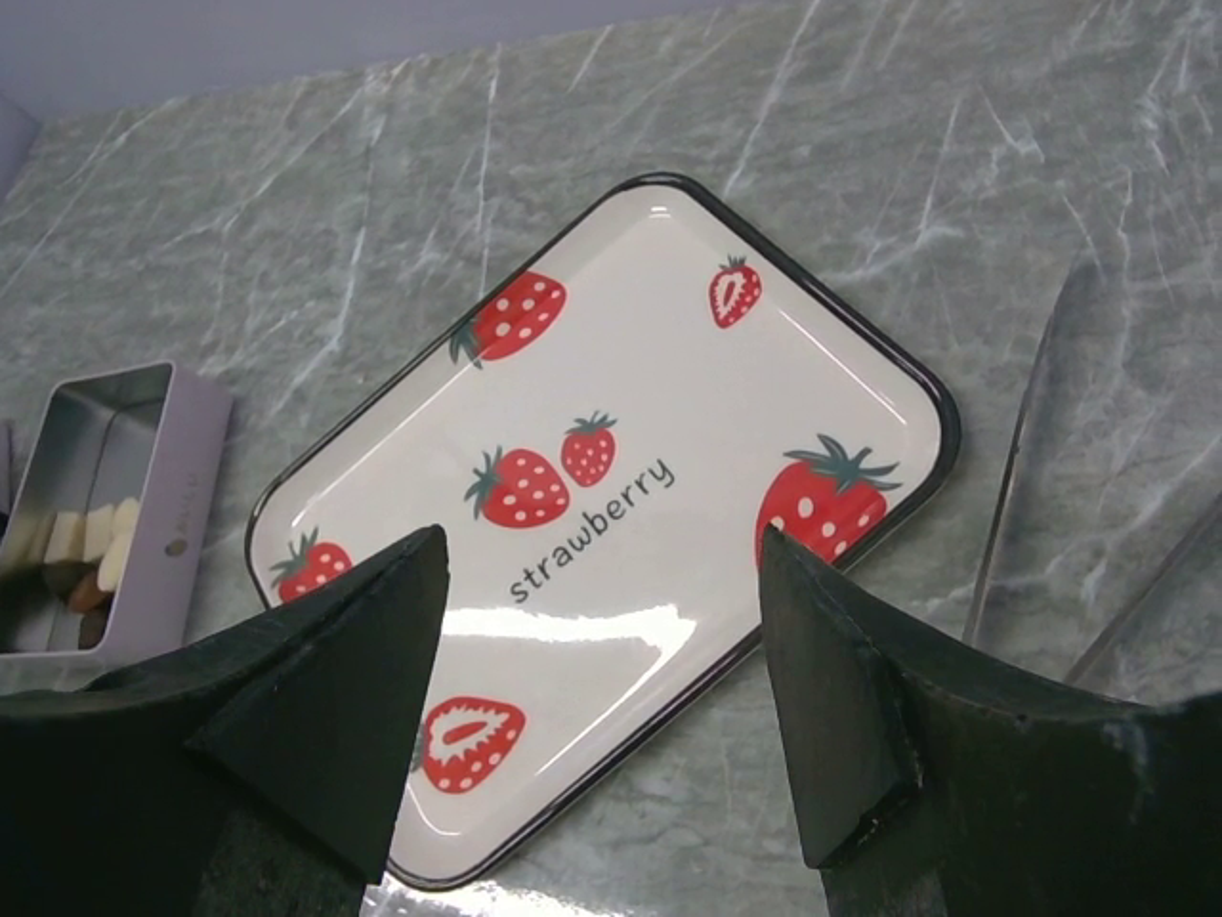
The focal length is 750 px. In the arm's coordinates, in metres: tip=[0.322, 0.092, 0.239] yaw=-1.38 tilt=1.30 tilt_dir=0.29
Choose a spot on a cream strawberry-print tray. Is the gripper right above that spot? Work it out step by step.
Cream strawberry-print tray: at (659, 392)
Spot straight below the gripper: (779, 679)
Offset right in the picture ≈ -0.054 m
Offset up in the picture ≈ 0.155 m
Picture right, in the arm's axes = (cos(yaw), sin(yaw)) = (cos(-1.38), sin(-1.38)) = (0.190, -0.982)
Picture up, in the arm's axes = (-sin(yaw), cos(yaw)) = (0.982, 0.190)
Move = offset right · picture right + offset up · picture up = -0.054 · (0.190, -0.982) + 0.155 · (0.982, 0.190) = (0.142, 0.082) m
New position = tip + move = (0.322, 0.092) + (0.142, 0.082) = (0.464, 0.174) m
Length of the move = √(0.142² + 0.082²) = 0.164 m
Lined up (within 0.02 m)? 0.164 ≥ 0.02, so no
